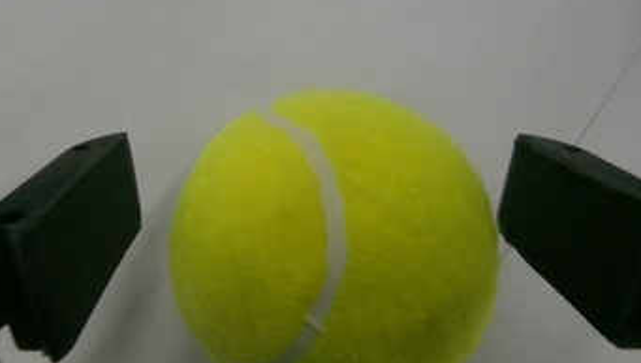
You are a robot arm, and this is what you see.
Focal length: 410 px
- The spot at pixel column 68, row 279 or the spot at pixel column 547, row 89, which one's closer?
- The spot at pixel column 68, row 279.
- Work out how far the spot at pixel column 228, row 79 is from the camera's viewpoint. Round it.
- ~0.12 m.
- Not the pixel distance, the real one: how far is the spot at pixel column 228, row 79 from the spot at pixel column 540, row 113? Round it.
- ~0.10 m.
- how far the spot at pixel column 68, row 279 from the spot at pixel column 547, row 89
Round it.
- ~0.15 m.
